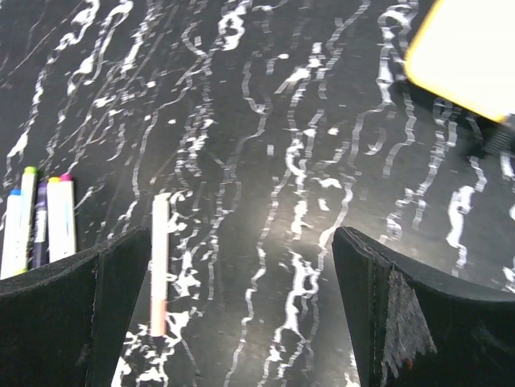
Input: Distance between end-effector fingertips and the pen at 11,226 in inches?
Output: The pen at 11,226 is located 11.0 inches from the end effector's fingertips.
